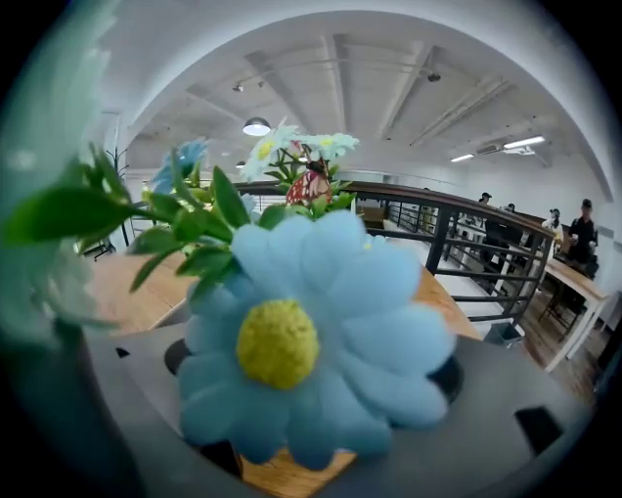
For this image, determine the depth of point (415,170). Measure in m. Leave out the unit. 5.57
What distance separates point (189,134) from the camera in m? Leave out the unit. 3.69
Find the depth of point (268,117). Measure in m. Leave out the unit. 4.08
